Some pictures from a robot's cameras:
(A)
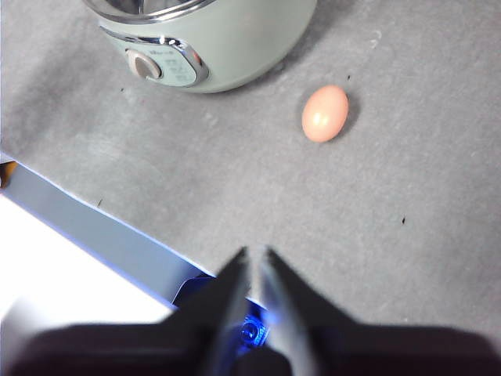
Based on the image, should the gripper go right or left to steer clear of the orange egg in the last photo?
left

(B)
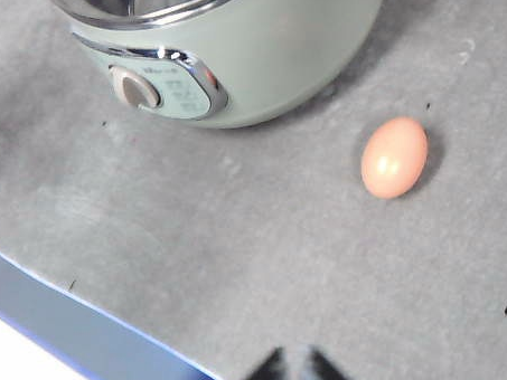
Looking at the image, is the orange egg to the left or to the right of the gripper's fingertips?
right

